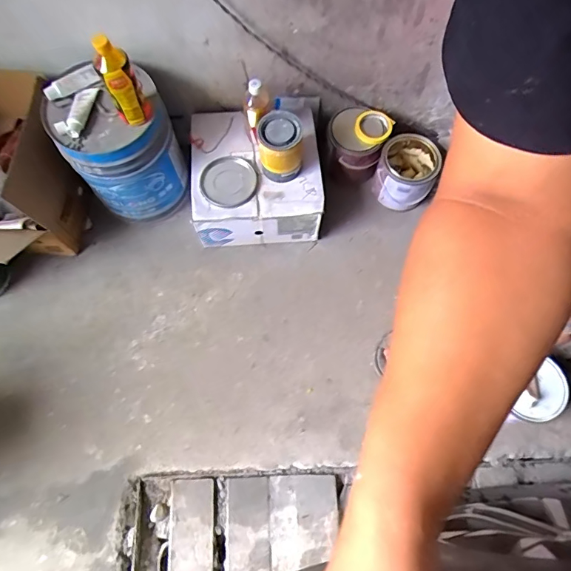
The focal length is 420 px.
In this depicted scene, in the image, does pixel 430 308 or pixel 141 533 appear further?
pixel 141 533

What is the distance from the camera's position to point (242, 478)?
40.34 inches

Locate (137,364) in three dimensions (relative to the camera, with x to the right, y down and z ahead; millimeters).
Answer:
(-394, 209, 1125)

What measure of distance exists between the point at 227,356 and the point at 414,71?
906mm

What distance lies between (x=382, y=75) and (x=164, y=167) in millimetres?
624

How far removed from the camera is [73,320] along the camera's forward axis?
117.5 centimetres

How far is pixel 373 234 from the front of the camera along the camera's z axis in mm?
1251

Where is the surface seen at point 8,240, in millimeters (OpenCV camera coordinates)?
(-657, -108, 1006)

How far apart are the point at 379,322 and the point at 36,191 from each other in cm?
92.3

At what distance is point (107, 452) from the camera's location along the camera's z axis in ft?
3.45

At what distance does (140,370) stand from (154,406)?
4.08 inches

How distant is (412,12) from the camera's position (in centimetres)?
96.5

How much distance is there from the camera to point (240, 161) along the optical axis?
3.704 ft

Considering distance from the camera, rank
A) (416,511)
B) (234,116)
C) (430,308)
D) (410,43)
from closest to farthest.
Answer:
(416,511) → (430,308) → (410,43) → (234,116)

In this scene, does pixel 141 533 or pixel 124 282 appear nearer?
pixel 141 533

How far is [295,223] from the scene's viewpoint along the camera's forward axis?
3.616 feet

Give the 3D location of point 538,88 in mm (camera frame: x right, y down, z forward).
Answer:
(119, -93, 199)

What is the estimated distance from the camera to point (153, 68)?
3.367ft

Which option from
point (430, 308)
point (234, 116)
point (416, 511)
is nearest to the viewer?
point (416, 511)

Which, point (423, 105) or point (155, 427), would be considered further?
point (423, 105)

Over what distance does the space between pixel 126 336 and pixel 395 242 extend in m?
0.80

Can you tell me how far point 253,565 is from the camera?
0.96 meters

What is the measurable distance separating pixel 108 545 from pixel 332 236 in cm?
97.1
